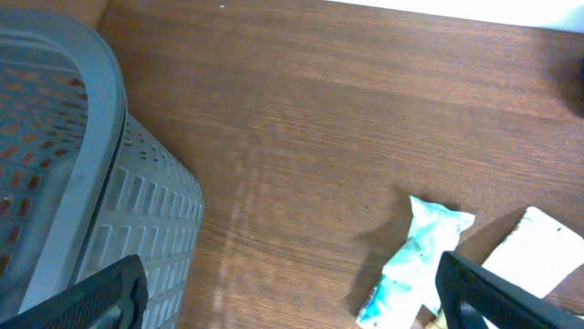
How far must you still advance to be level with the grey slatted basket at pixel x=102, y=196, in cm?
I'd say 6.0 cm.
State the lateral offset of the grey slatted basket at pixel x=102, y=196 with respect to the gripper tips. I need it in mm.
From here, 99 mm left.
